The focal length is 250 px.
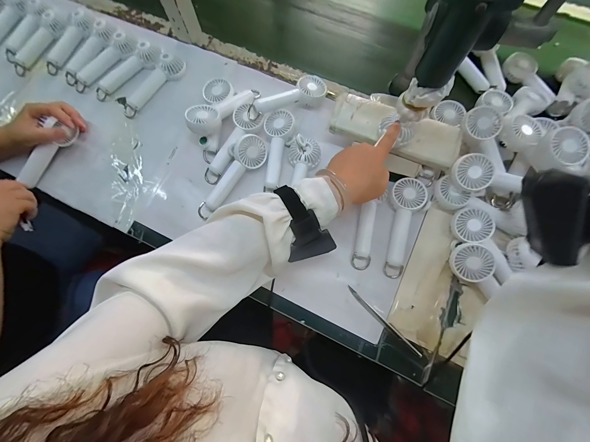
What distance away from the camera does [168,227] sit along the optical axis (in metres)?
0.45

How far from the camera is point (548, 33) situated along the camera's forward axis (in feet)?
0.86

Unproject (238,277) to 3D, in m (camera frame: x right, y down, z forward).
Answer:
(-0.068, 0.068, 0.304)

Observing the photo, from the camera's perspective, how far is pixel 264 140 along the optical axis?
0.48 metres

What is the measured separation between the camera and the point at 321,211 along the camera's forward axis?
1.042 ft

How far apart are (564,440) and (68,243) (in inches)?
34.23

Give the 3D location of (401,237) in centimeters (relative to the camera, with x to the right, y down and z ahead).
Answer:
(17.4, 2.7, 41.1)

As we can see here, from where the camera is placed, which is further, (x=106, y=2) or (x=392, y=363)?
(x=106, y=2)

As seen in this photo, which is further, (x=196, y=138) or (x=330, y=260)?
(x=196, y=138)

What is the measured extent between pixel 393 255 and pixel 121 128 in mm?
556

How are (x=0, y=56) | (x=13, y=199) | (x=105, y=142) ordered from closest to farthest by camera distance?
1. (x=13, y=199)
2. (x=105, y=142)
3. (x=0, y=56)

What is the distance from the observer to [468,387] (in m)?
0.23

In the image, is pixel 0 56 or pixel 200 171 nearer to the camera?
pixel 200 171

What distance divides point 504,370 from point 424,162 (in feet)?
1.01

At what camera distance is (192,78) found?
1.723 ft

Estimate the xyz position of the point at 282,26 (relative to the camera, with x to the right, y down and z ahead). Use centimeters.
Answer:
(-4.1, -62.4, 81.0)

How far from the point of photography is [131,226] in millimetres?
443

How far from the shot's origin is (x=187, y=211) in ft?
1.47

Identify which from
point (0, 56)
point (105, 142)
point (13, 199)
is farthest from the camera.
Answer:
point (0, 56)

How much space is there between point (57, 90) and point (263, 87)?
42.8cm

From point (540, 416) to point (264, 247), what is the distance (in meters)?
0.28

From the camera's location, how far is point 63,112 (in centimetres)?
44.1

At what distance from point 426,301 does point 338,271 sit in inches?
5.58
